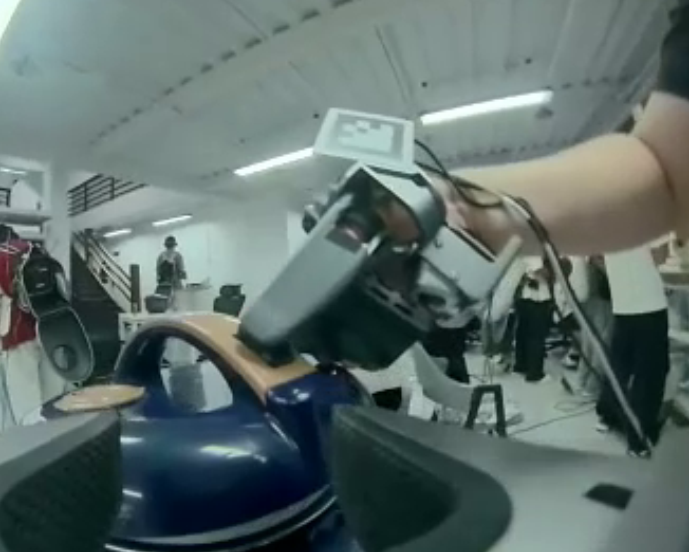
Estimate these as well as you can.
Which is further into the scene, the point at (491, 77) or the point at (119, 250)?
the point at (119, 250)
Depth reading at the point at (98, 24) in feet?
4.3 ft
how far away is the point at (132, 127) from the point at (157, 3)
[feet]
5.2 ft
The point at (216, 77) nearer to the lens than the point at (132, 127)? True or false?
true
how far between the point at (17, 92) and the point at (216, 77)
[feet]
5.9 ft
Need depth of the point at (17, 92) from the camera. [feet]
4.9 ft
I want to know how far the point at (157, 3) is from the camera. [feet]
4.4 ft
